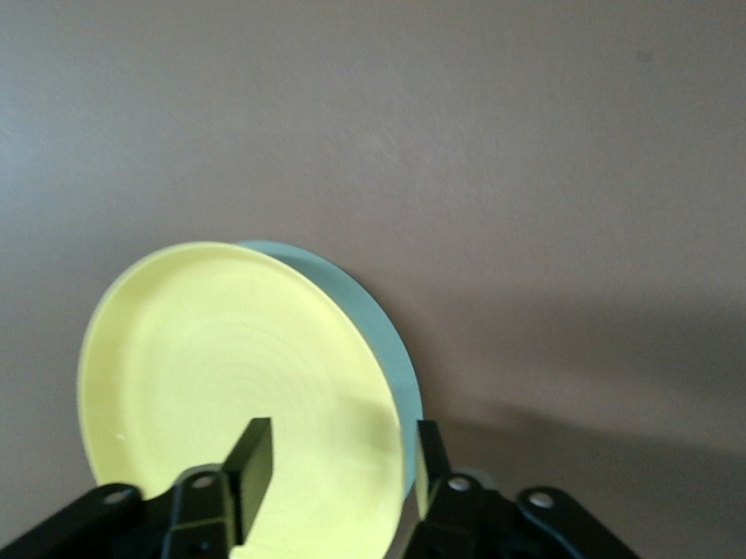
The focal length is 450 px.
fingertip aim correction toward the yellow plate near (211, 337) - 7.2 cm left, then 2.4 cm up
the yellow plate near (211, 337) ahead of fingertips along the gripper's pointing direction - 6.8 cm
